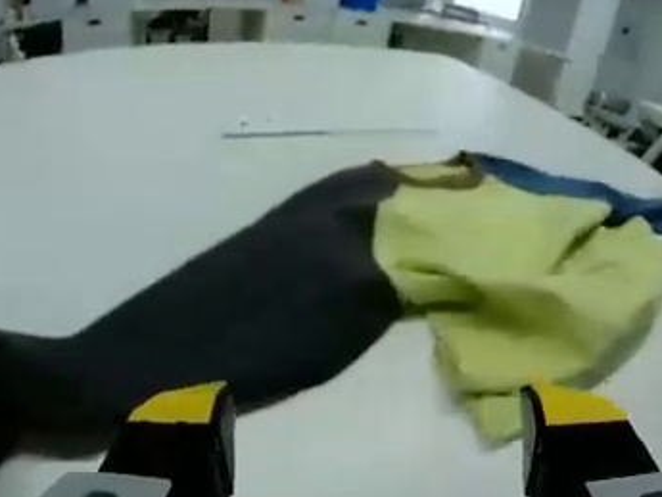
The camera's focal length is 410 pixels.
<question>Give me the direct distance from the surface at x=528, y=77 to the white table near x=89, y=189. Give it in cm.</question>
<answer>438.7 cm</answer>
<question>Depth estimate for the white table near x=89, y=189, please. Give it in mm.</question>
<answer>321 mm</answer>
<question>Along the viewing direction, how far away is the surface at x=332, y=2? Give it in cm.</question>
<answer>220.0 cm</answer>
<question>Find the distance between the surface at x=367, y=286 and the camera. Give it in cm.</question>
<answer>24.5 cm</answer>
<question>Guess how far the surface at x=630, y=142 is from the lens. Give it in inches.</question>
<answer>82.0 in</answer>
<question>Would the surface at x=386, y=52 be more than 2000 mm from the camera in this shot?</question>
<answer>No</answer>
